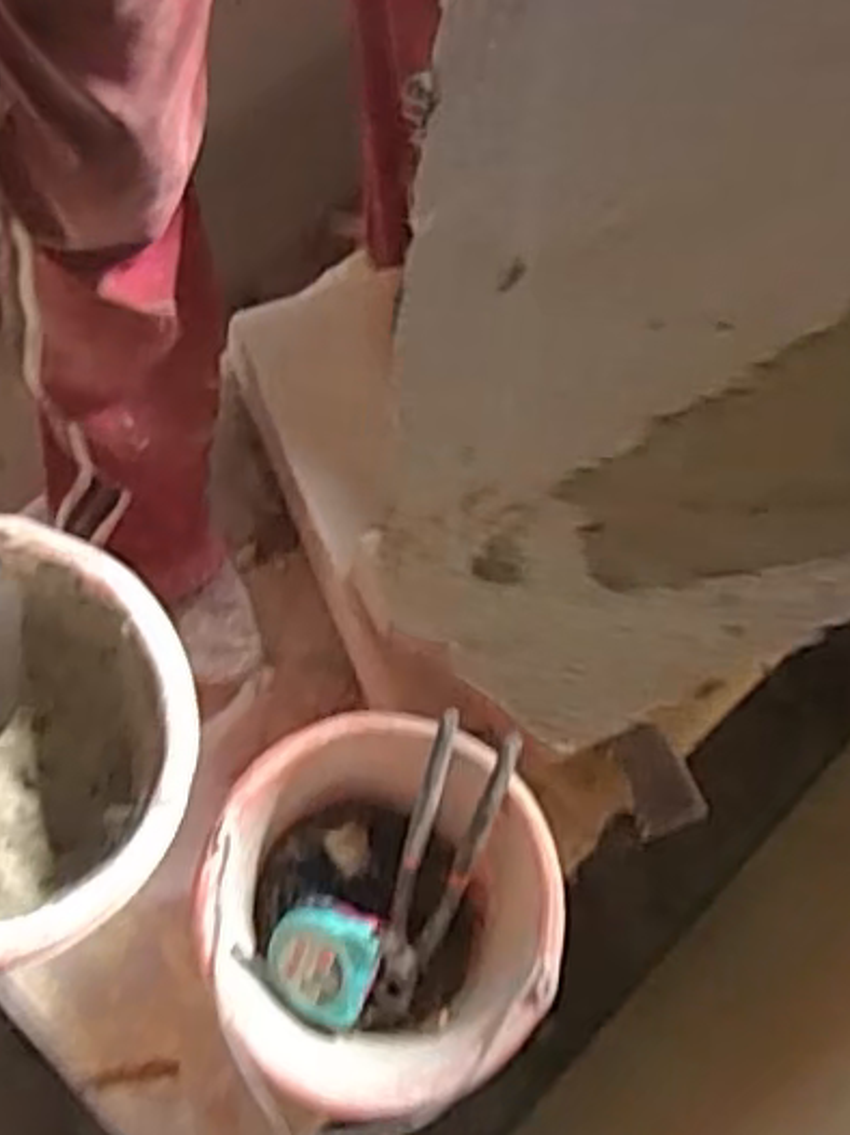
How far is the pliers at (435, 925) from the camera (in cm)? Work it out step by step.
Opposite edges: (459, 722), (370, 1024)
Physical size parallel to the image plane ≈ 21.8 cm
Size in the image = √((459 - 370)² + (1024 - 722)²) = 315 px
Focal length ≈ 1260 px
Distance = focal length · physical size / size in the image = 1260 · 21.8 / 315 = 87.2 cm
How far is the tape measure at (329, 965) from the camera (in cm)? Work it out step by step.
Opposite edges: (350, 906), (303, 1021)
Physical size parallel to the image plane ≈ 8.8 cm
Size in the image = √((350 - 303)² + (1021 - 906)²) = 124 px
Distance = focal length · physical size / size in the image = 1260 · 8.8 / 124 = 89.4 cm
